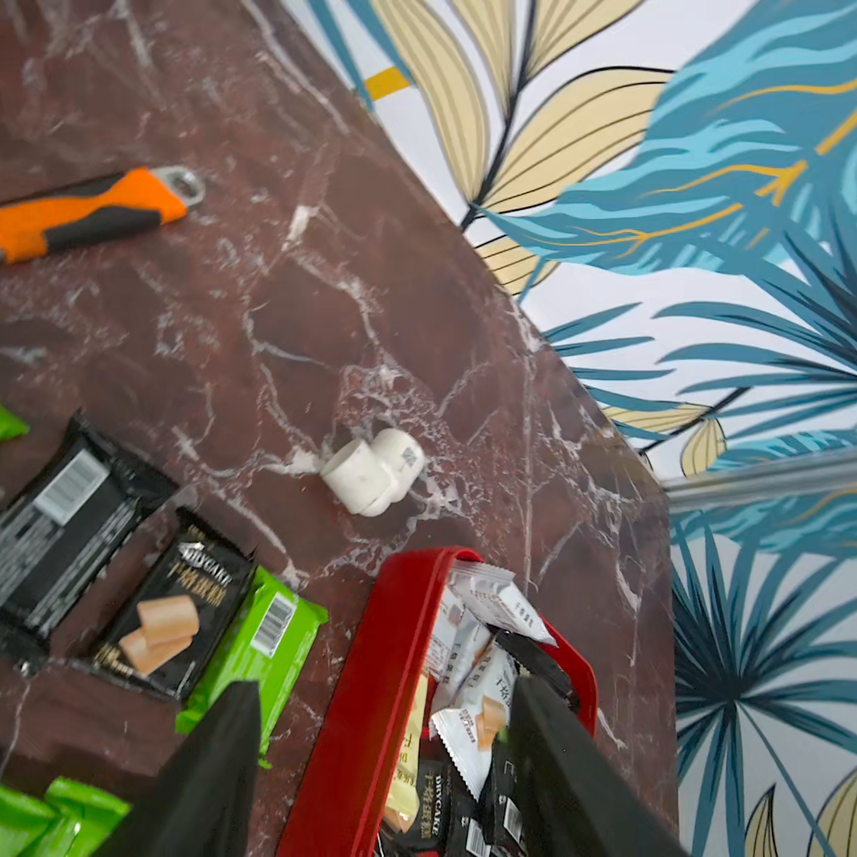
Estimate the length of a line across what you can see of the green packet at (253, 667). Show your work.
Real size ≈ 4.3 cm
Opposite edges: (218, 649), (292, 688)
Size in the image = sqrt((292 - 218)^2 + (688 - 649)^2) = 84 px
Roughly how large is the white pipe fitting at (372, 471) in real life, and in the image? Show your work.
Real size ≈ 6.3 cm
Opposite edges: (338, 498), (415, 440)
Size in the image = sqrt((415 - 338)^2 + (498 - 440)^2) = 96 px
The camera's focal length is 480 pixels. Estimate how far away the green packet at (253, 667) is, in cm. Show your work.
Depth = focal length * real size / size in the image = 480 * 4.3 / 84 = 24.6 cm
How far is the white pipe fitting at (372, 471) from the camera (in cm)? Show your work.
Depth = focal length * real size / size in the image = 480 * 6.3 / 96 = 31.5 cm
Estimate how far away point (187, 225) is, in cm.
28.5
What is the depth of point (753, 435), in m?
0.648
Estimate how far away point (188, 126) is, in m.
0.301
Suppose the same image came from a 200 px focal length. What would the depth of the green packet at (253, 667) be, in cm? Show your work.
Depth = focal length * real size / size in the image = 200 * 4.3 / 84 = 10.2 cm
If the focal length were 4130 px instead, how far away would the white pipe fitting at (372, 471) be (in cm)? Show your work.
Depth = focal length * real size / size in the image = 4130 * 6.3 / 96 = 271.0 cm
